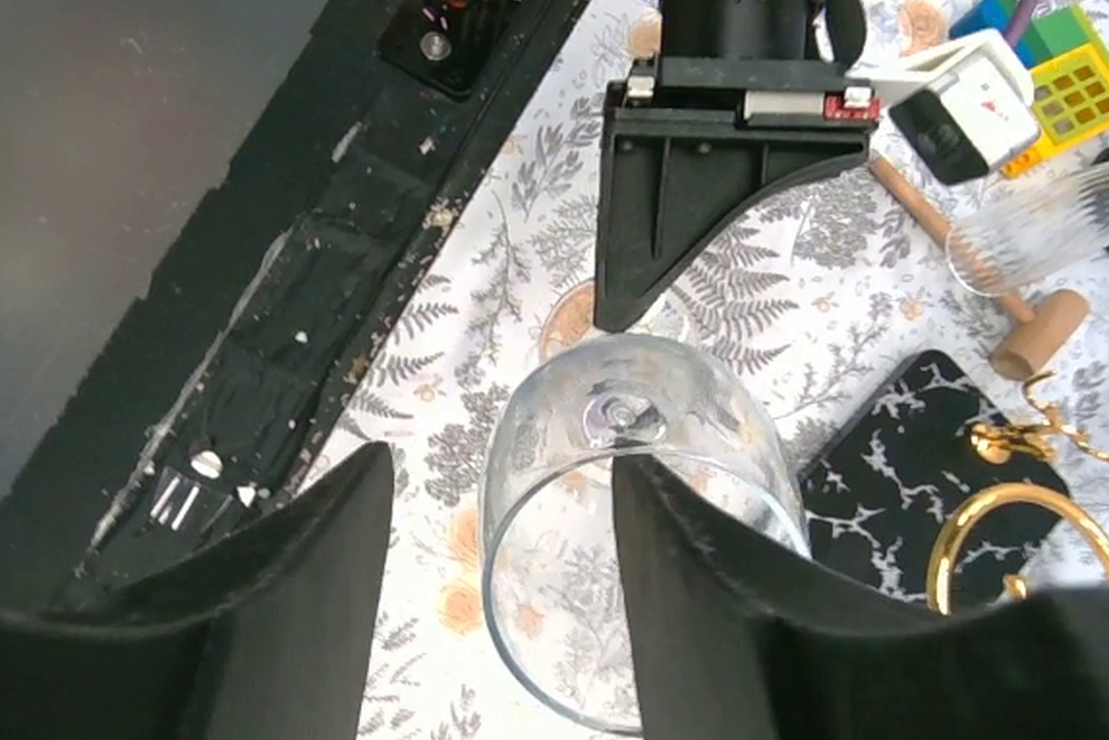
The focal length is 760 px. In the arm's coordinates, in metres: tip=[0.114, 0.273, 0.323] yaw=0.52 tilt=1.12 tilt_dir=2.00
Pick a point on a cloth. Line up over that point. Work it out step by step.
Cloth: at (824, 288)
Going straight down, the gripper lands at: (414, 519)
Gap right in the picture ≈ 0.273 m
Gap up in the picture ≈ 0.155 m
Picture right, in the arm's axes = (cos(yaw), sin(yaw)) = (cos(0.52), sin(0.52)) = (0.868, 0.497)
Picture up, in the arm's axes = (-sin(yaw), cos(yaw)) = (-0.497, 0.868)
Move = gap right * picture right + gap up * picture up = 0.273 * (0.868, 0.497) + 0.155 * (-0.497, 0.868) = (0.160, 0.270) m
New position = tip + move = (0.114, 0.273) + (0.160, 0.270) = (0.274, 0.543) m
Distance to move = sqrt(0.160^2 + 0.270^2) = 0.314 m
Lined up already (within 0.02 m)? 0.314 >= 0.02, so no
